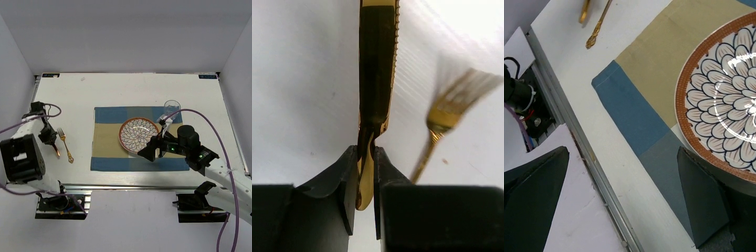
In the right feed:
Weighing the surface at (x=547, y=78) against the plate at (x=746, y=94) for camera distance, the nearer is the plate at (x=746, y=94).
Weighing the surface at (x=747, y=114) against the surface at (x=681, y=142) for camera distance, the nearer is the surface at (x=747, y=114).
From the viewpoint of this photo, the surface at (x=724, y=76) is 10.7 inches away.
The estimated depth of the surface at (x=726, y=121) from the camera is 10.1 inches.
